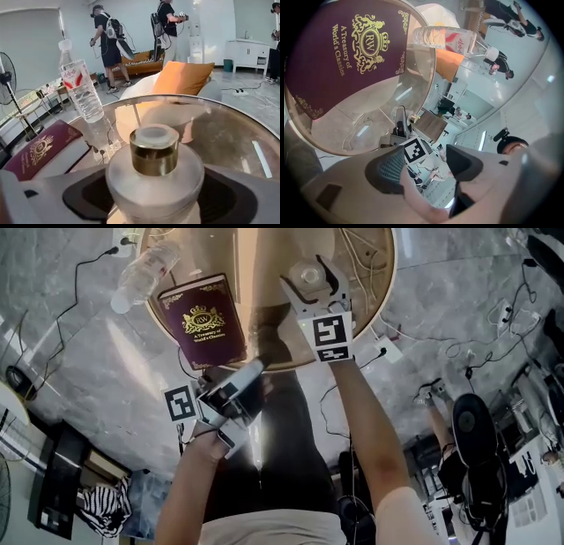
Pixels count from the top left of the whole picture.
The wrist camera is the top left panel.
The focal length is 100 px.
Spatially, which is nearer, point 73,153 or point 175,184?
point 175,184

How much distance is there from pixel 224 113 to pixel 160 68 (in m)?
2.504

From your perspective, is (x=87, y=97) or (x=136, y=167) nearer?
(x=136, y=167)

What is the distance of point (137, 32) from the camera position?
8.930 feet

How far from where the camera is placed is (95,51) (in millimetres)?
3170

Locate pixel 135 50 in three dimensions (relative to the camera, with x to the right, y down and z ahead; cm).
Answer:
(-19.0, -192.7, 305.4)

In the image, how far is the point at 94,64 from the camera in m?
3.260

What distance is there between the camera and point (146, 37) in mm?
2716

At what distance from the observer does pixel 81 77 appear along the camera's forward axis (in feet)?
0.803

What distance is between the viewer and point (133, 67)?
2.681 m

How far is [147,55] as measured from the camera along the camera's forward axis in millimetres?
2861

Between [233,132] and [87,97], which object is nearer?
[233,132]

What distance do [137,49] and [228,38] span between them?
103.36 inches

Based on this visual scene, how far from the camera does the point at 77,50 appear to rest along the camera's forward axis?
272.6 centimetres

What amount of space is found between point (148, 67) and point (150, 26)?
4.264ft

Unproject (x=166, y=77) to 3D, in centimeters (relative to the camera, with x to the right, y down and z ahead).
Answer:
(24.7, -33.9, 95.4)

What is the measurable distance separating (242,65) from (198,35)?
52.03 inches
